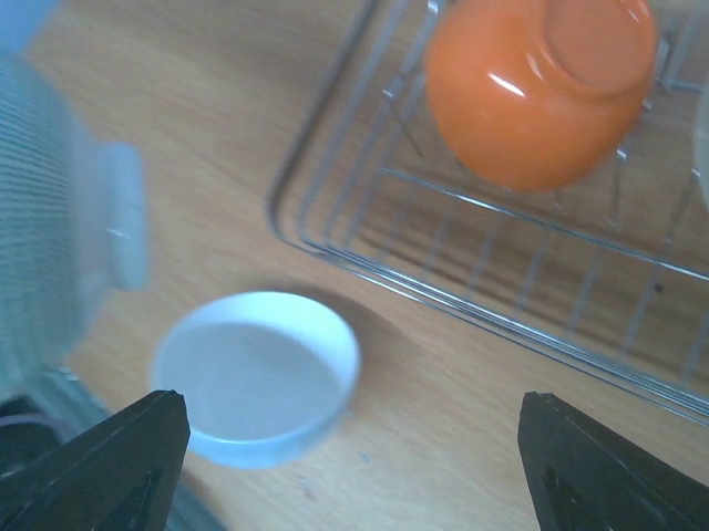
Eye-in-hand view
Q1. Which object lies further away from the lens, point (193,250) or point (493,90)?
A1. Point (193,250) is the farther one.

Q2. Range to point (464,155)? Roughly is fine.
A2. 0.22 metres or so.

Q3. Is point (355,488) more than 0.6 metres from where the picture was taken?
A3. No

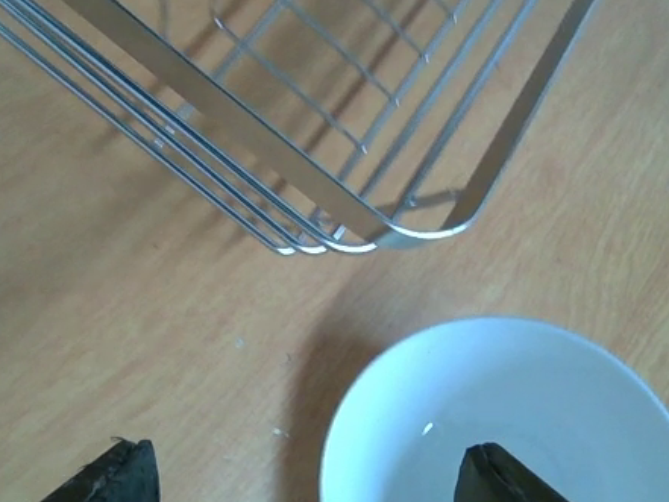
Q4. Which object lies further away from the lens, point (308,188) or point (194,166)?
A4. Point (194,166) is the farther one.

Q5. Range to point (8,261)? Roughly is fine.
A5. 0.20 metres or so.

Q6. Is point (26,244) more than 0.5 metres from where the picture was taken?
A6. No

